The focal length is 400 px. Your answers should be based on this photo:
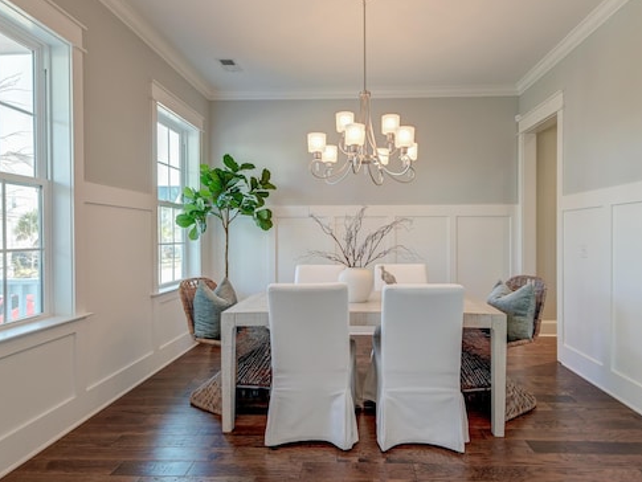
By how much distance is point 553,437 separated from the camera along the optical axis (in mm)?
2289

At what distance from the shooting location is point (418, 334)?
7.10 feet

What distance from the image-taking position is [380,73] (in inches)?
162

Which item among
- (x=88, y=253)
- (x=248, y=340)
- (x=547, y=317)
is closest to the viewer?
(x=88, y=253)

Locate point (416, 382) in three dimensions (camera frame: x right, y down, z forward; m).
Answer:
(0.54, 0.79, 2.22)

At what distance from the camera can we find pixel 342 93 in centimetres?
461

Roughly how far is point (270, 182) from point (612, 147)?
3395 mm

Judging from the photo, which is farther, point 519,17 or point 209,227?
point 209,227

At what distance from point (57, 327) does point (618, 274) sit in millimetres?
3717

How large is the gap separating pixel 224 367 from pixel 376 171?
120 inches

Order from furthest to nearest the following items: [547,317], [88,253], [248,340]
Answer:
[547,317], [248,340], [88,253]

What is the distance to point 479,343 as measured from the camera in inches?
118

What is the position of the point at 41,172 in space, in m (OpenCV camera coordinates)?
(-1.67, -0.41, 2.49)

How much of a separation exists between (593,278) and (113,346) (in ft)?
12.2

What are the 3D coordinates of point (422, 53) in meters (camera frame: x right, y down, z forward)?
(0.96, -1.75, 3.64)

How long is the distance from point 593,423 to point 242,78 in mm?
4350

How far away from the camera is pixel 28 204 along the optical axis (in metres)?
2.40

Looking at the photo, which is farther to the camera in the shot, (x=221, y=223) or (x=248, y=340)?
(x=221, y=223)

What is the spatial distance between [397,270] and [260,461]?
6.28 ft

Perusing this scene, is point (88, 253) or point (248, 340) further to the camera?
point (248, 340)

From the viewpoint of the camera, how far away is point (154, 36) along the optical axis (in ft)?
11.3

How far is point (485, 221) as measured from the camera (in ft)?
15.1

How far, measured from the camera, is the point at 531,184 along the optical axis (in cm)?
442
